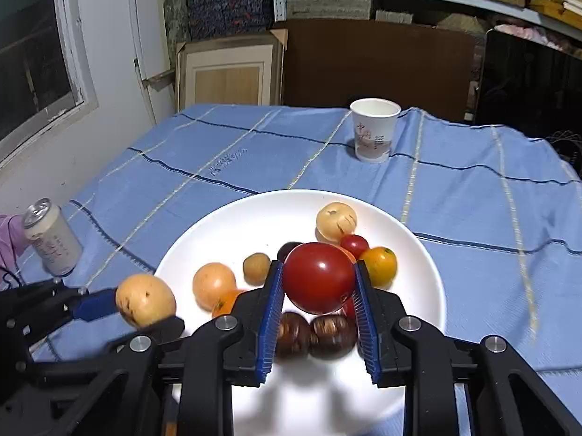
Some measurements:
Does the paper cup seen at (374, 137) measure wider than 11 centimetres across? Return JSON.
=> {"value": false}
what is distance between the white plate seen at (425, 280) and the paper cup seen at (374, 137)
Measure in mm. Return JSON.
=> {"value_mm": 233}
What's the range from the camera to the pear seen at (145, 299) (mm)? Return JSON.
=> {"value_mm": 141}
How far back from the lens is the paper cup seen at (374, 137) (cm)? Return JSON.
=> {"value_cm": 40.4}
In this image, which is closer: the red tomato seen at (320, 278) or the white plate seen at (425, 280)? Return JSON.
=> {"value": "red tomato"}
